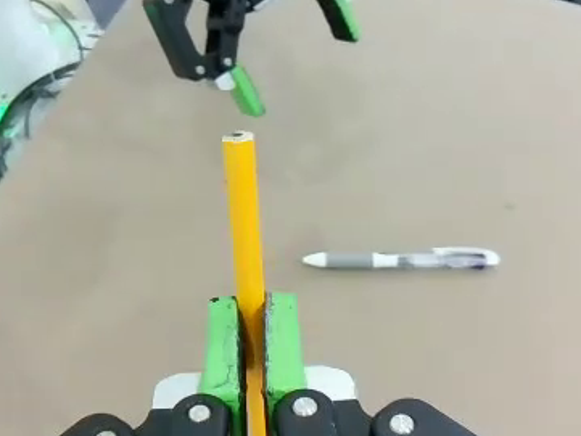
From where the camera stands, is the surface at (127, 177) or the surface at (238, 12) closer? -> The surface at (238, 12)
